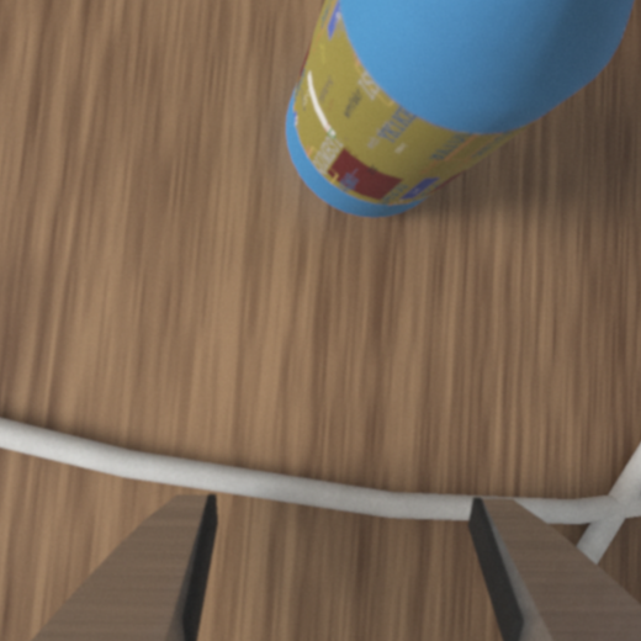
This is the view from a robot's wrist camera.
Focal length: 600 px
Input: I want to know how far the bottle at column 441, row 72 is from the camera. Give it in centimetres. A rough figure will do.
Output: 9 centimetres
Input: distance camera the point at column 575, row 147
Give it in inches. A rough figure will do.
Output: 7 inches
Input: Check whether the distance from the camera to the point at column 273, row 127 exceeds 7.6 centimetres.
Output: yes
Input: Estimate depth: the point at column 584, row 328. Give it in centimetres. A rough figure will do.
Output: 19 centimetres
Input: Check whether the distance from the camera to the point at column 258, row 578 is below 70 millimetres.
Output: no
